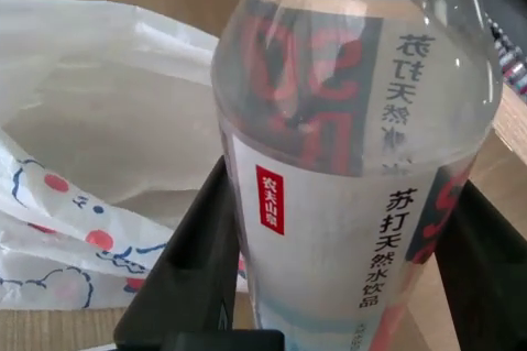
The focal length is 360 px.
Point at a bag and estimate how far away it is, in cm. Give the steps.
Pixel: (69, 166)
Edges: (84, 0), (84, 307)
Apparent span = 307 - 0 = 307 px
Actual span ≈ 22.3 cm
Distance from the camera = focal length · actual span / apparent span = 360 · 22.3 / 307 = 26.1 cm
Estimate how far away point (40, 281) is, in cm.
22.4
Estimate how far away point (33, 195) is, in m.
0.190
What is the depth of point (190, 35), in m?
0.310
